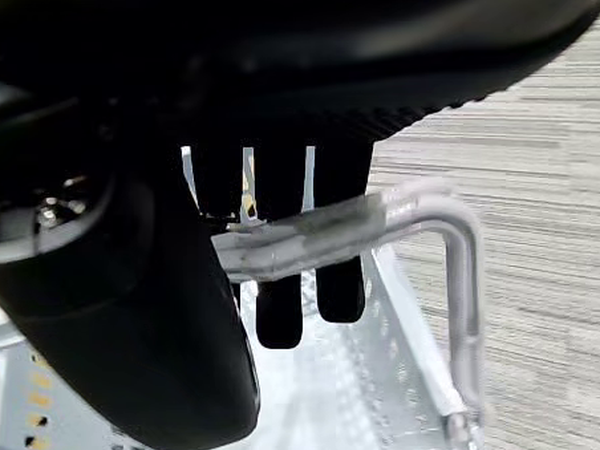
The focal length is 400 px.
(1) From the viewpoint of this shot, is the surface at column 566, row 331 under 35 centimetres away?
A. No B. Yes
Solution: A
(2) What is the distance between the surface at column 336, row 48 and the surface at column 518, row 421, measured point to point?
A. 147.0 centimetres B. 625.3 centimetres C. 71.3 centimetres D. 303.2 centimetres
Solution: C
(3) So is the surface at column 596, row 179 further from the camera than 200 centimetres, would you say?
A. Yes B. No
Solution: B
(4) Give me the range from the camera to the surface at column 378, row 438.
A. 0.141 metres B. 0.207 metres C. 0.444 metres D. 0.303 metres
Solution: D
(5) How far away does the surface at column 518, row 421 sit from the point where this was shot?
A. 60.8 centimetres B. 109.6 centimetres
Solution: A
